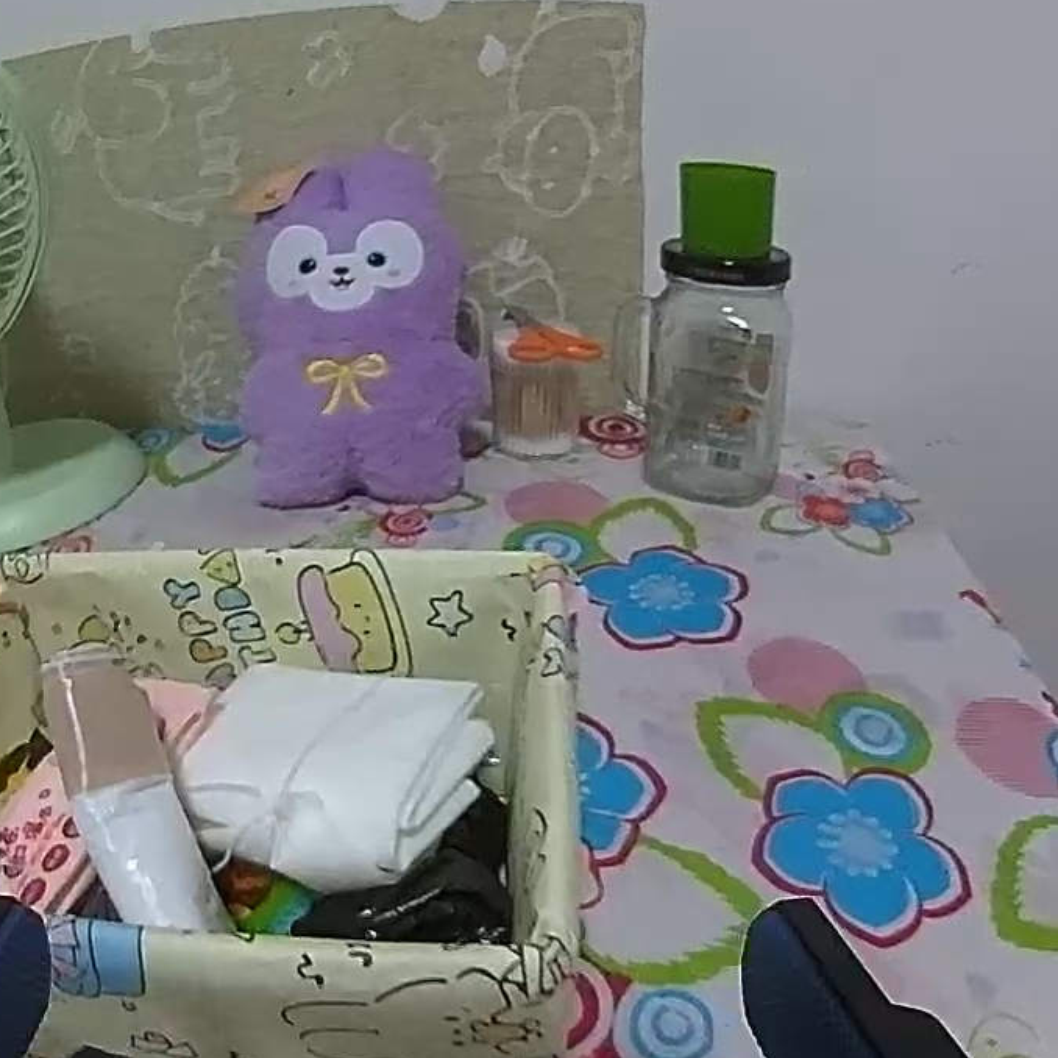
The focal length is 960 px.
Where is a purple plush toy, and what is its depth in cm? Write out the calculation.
Pixel: (362, 384)
Edge pixels: (246, 334), (456, 322)
Apparent span = √((456 − 246)² + (334 − 322)²) = 210 px
Actual span ≈ 12.1 cm
Distance = focal length × actual span ÷ apparent span = 960 × 12.1 ÷ 210 = 55.3 cm
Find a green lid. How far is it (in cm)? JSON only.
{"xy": [726, 202], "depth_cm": 43.1}
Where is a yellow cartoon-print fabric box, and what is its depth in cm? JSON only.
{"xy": [266, 1047], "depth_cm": 19.1}
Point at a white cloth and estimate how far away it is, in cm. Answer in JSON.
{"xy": [326, 779], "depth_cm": 23.2}
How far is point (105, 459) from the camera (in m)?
0.586
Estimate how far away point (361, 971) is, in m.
0.170
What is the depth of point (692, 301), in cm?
46.3
